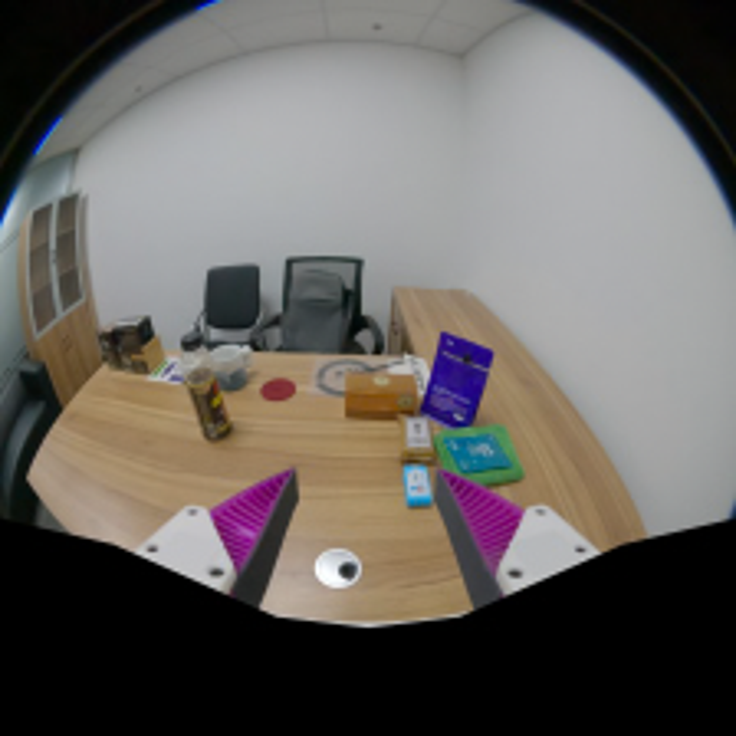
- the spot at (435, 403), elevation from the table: 3.6cm
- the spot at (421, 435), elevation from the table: 3.3cm
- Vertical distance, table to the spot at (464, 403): 6.4cm
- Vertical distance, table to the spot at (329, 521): 0.0cm
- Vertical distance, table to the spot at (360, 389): 7.4cm
